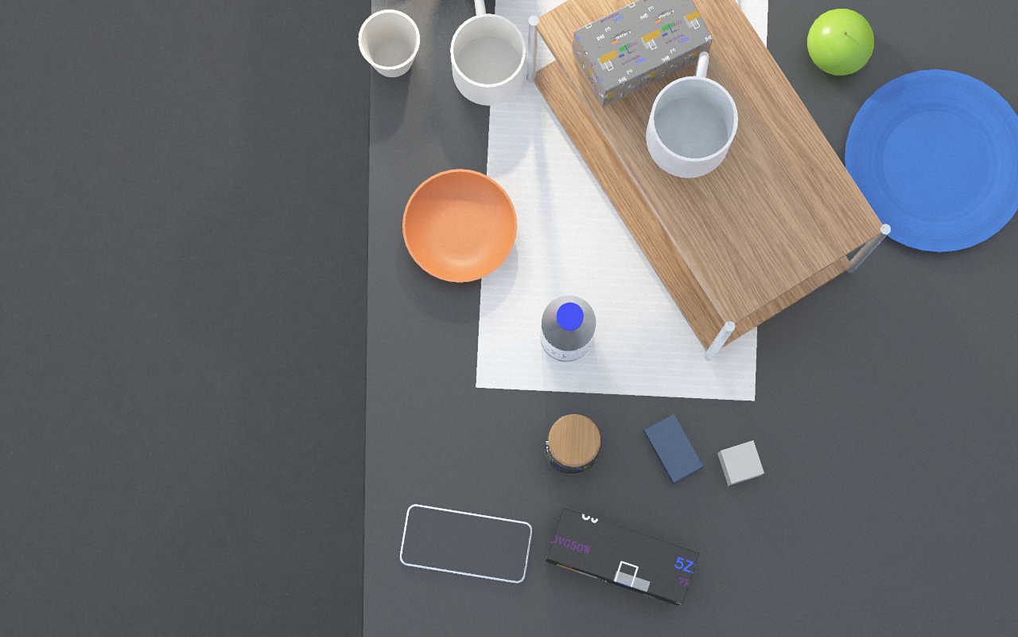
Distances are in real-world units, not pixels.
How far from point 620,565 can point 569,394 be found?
0.746ft

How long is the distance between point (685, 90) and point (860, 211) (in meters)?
0.228

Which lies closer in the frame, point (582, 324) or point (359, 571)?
point (582, 324)

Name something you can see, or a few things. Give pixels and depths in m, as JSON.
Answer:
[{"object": "mug", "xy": [487, 58], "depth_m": 2.727}]

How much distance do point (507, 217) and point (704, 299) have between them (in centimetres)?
24.9

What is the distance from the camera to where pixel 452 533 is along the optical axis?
2.643 metres

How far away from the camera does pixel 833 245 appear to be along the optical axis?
2442mm

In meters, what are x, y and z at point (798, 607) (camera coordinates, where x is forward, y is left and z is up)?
(2.640, -0.335, -0.334)

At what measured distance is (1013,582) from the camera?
2.644m

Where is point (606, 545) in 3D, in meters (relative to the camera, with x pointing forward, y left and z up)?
(2.561, -0.109, -0.253)

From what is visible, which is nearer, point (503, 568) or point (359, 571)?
point (503, 568)

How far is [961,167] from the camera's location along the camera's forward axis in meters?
2.709

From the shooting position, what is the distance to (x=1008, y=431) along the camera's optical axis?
266.9cm

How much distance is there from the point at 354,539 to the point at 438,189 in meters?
0.788

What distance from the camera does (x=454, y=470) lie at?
2.662 m

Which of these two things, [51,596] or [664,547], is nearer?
[664,547]

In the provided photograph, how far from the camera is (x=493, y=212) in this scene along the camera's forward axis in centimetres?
269.7

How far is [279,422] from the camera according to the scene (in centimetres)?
333.3
